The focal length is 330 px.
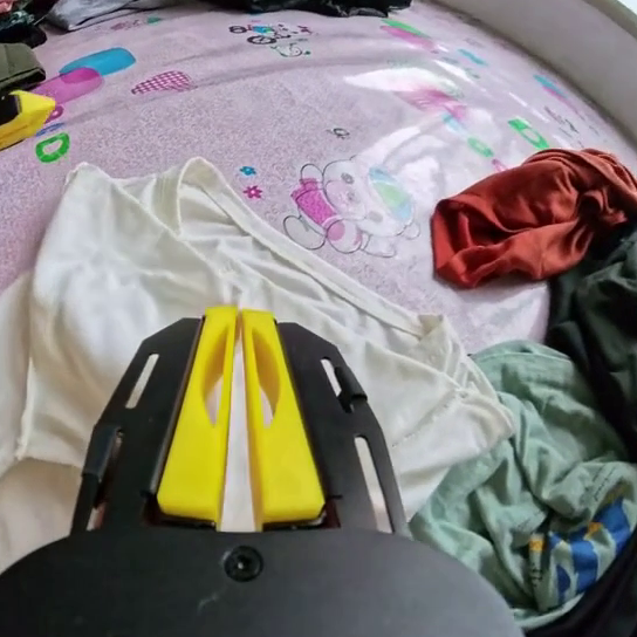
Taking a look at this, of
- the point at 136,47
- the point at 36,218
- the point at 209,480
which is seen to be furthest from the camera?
the point at 136,47

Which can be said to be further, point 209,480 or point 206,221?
point 206,221

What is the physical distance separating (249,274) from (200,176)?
10.4cm

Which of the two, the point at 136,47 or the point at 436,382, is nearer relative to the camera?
the point at 436,382

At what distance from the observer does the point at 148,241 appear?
0.202 m

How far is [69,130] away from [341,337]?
36.5 cm

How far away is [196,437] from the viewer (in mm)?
68

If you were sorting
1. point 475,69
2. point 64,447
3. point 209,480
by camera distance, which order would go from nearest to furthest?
1. point 209,480
2. point 64,447
3. point 475,69

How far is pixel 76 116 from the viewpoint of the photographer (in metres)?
0.285

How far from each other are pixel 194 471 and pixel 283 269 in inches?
7.42

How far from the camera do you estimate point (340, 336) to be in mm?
225

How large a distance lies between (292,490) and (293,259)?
199 millimetres

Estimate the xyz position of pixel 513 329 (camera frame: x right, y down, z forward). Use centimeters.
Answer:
(17.7, 1.1, 27.6)

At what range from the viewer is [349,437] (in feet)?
0.252

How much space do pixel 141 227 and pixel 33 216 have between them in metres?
0.128

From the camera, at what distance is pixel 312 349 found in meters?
0.100

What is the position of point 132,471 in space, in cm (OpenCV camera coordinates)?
(-3.7, 3.3, 5.7)

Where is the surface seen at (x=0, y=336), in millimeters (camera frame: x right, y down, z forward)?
(-226, 16, 162)

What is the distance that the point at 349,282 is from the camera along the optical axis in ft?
0.815

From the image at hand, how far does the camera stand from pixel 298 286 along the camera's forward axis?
0.772 ft

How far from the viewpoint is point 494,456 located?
0.204m

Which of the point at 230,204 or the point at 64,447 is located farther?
the point at 230,204

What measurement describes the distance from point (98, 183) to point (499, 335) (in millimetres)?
351
